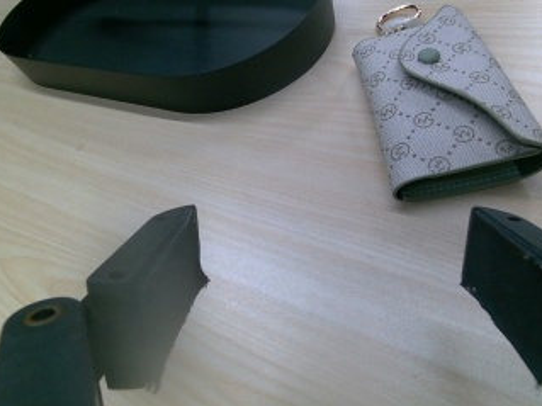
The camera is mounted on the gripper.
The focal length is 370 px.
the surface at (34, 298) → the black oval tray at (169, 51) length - 192 millimeters.
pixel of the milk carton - No milk carton in this image.
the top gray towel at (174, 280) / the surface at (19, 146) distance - Not in the image.
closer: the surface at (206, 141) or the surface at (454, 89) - The surface at (454, 89).
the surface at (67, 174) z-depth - 241 millimeters.
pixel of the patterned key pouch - (449, 102)
